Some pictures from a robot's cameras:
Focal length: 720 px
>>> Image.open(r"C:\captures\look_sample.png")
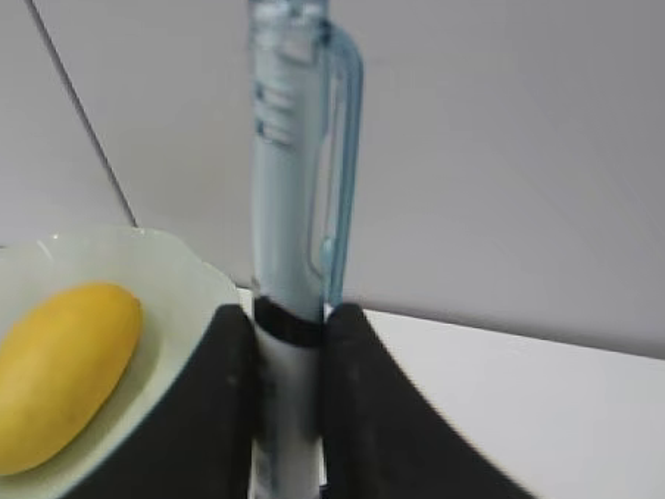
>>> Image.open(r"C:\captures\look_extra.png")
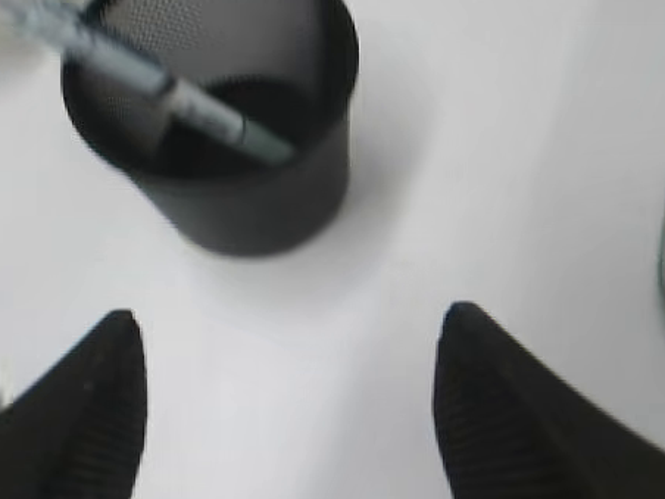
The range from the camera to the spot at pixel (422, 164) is 0.288 m.
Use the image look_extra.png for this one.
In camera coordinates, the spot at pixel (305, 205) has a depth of 0.238 m.
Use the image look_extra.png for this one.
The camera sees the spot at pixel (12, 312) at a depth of 0.274 m.
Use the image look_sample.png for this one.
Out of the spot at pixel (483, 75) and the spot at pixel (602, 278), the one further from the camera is the spot at pixel (602, 278).
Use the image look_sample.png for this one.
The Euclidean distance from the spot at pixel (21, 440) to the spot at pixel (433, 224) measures 0.224 m.
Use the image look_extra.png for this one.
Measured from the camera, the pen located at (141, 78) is 0.217 m away.
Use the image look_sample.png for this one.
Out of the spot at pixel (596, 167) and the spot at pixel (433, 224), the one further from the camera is the spot at pixel (433, 224).
